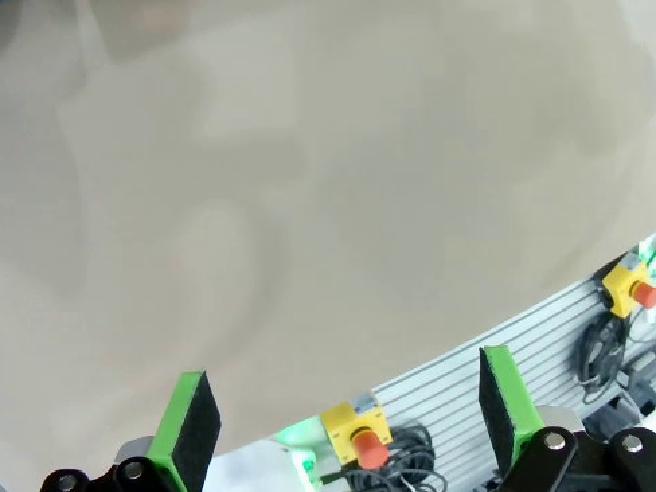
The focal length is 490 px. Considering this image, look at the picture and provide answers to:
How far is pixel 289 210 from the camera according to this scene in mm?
340

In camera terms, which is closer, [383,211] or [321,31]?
[321,31]

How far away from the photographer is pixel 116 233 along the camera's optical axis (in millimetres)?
304

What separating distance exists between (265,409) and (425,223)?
20.8cm

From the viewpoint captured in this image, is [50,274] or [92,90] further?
[50,274]

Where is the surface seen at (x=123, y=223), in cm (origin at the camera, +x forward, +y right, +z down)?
(30.3, -13.5, -1.4)

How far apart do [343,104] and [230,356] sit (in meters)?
0.21

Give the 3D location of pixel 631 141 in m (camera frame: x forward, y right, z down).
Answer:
(0.437, 0.319, -0.108)

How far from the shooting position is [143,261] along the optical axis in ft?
1.04

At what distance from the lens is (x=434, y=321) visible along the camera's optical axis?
0.43 metres

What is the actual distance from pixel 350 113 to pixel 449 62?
0.286 feet

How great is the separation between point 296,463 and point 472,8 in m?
0.55

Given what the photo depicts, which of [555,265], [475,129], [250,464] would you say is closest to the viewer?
[475,129]

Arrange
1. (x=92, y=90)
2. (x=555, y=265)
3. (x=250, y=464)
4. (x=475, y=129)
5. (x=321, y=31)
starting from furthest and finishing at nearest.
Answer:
(x=250, y=464) > (x=555, y=265) > (x=475, y=129) > (x=321, y=31) > (x=92, y=90)

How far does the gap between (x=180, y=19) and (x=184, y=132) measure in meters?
0.07

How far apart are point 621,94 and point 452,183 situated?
8.62 inches

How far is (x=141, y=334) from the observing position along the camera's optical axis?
1.110 ft

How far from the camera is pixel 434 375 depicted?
669 mm

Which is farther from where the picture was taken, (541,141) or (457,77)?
(541,141)

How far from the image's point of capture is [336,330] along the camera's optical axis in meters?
0.40

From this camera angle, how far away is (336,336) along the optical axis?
1.311ft

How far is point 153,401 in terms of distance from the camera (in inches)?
14.34

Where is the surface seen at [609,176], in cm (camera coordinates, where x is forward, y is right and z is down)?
(44.4, 29.1, -7.0)
